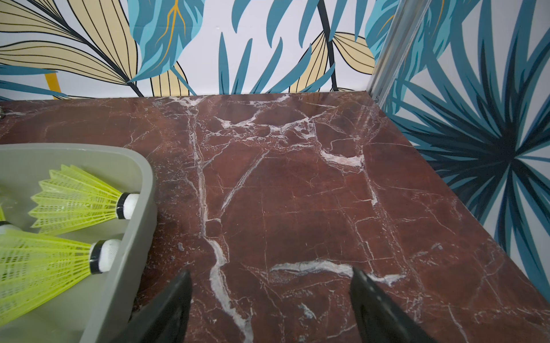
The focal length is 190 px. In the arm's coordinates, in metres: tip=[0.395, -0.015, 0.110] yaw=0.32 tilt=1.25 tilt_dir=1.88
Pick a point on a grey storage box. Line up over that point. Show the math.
Grey storage box: pixel (102, 306)
Going straight down, the gripper lands at: (266, 320)
Error right in the picture ≈ -0.098 m
Error up in the picture ≈ -0.006 m (measured in the arm's xy plane; from this camera angle, the point appears above the landing spot)
Picture right, in the arm's axes = (cos(yaw), sin(yaw)) = (cos(0.32), sin(0.32)) = (0.949, 0.315)
Picture up, in the arm's axes = (-sin(yaw), cos(yaw)) = (-0.315, 0.949)
Move = error right · picture right + error up · picture up = -0.098 · (0.949, 0.315) + (-0.006) · (-0.315, 0.949) = (-0.091, -0.037) m
New position = tip + move = (0.395, -0.015) + (-0.091, -0.037) = (0.304, -0.052) m
Length of the move = √((-0.091)² + (-0.037)²) = 0.098 m
Lined up before moving (within 0.02 m)? 0.098 ≥ 0.02, so no
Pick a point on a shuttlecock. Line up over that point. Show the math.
Shuttlecock: pixel (77, 201)
Going straight down, the gripper lands at: (266, 320)
Error right in the picture ≈ -0.178 m
Error up in the picture ≈ 0.073 m
Picture right, in the arm's axes = (cos(yaw), sin(yaw)) = (cos(0.32), sin(0.32)) = (0.949, 0.315)
Picture up, in the arm's axes = (-sin(yaw), cos(yaw)) = (-0.315, 0.949)
Move = error right · picture right + error up · picture up = -0.178 · (0.949, 0.315) + 0.073 · (-0.315, 0.949) = (-0.192, 0.013) m
New position = tip + move = (0.395, -0.015) + (-0.192, 0.013) = (0.203, -0.002) m
Length of the move = √((-0.192)² + 0.013²) = 0.192 m
Lined up before moving (within 0.02 m)? 0.192 ≥ 0.02, so no
